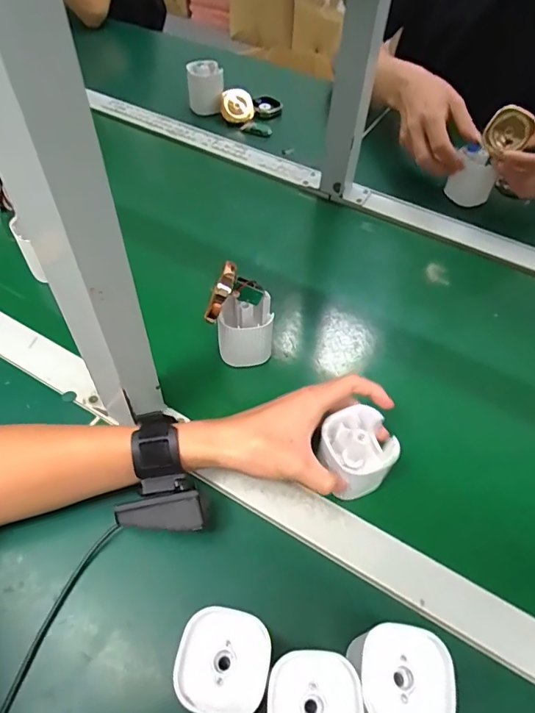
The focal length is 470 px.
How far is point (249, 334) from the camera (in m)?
0.45
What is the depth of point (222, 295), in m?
0.40
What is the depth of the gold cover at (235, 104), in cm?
75.6
